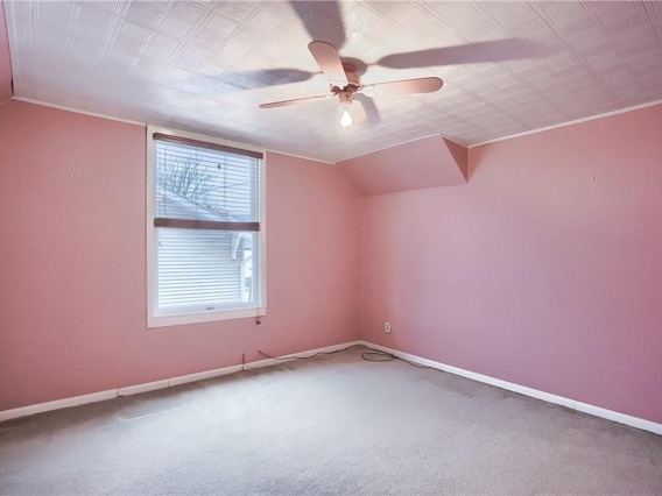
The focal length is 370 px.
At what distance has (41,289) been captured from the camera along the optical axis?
287 cm

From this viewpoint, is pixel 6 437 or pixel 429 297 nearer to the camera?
pixel 6 437

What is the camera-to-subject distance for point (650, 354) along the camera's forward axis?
109 inches

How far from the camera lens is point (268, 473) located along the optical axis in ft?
7.09

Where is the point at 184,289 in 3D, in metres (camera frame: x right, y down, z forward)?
(-1.43, 0.40, 3.63)

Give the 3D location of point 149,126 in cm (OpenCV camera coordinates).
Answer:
(-164, -110, 337)

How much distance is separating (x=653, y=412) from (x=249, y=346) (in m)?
3.46

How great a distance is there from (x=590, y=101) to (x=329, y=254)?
118 inches

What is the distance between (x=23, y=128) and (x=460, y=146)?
12.4 feet

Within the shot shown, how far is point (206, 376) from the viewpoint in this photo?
12.1ft

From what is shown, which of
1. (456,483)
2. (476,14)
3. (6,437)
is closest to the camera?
(476,14)

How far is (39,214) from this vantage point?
9.40 ft

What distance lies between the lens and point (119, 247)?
3.22 metres

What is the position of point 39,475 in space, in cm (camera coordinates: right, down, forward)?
(-165, 129, 210)

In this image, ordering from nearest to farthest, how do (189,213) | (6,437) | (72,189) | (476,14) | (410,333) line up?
(476,14) < (6,437) < (72,189) < (189,213) < (410,333)

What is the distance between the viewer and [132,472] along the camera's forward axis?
2.15 meters

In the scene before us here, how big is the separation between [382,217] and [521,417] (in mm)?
2643

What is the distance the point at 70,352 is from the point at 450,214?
3.75 metres

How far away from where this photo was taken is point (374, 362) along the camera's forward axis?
4296mm

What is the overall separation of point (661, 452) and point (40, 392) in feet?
14.5

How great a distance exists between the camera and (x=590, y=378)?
10.0ft

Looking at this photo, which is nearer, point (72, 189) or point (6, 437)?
point (6, 437)

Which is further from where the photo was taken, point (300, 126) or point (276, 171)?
point (276, 171)
